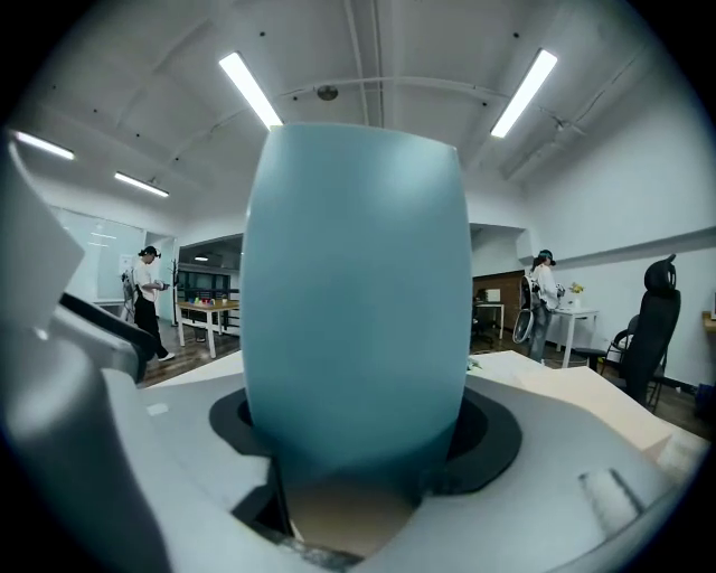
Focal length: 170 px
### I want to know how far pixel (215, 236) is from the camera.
It's roughly 2.974 m from the lens.

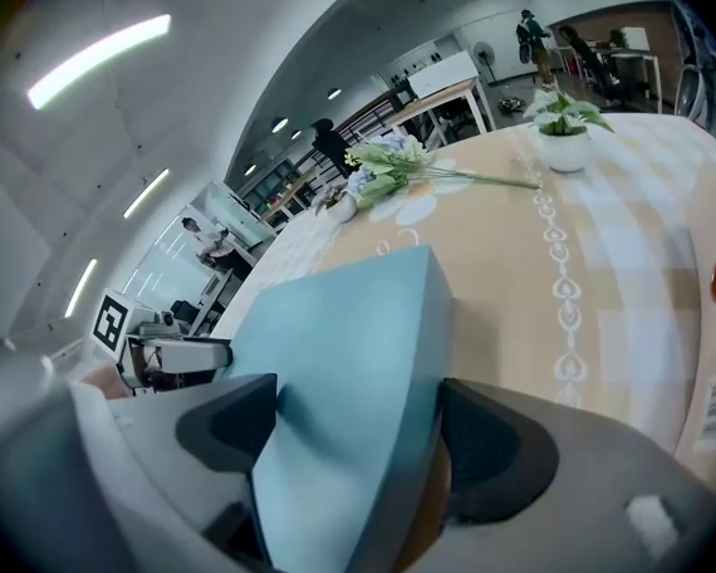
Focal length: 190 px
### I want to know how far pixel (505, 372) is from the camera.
It's roughly 0.091 m from the lens.

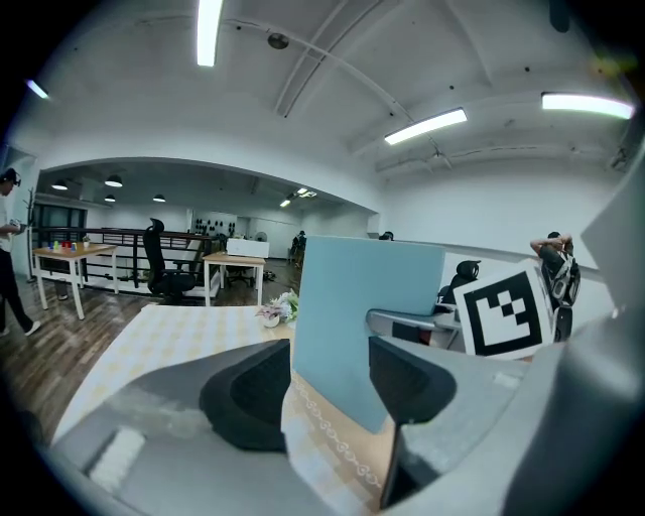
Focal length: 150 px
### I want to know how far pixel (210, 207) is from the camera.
It's roughly 4.527 m from the lens.

